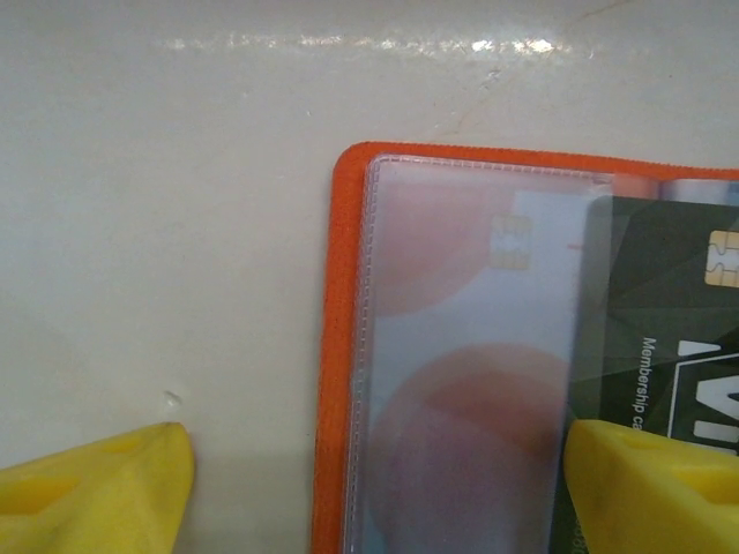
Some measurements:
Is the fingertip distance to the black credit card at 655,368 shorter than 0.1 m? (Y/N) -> Y
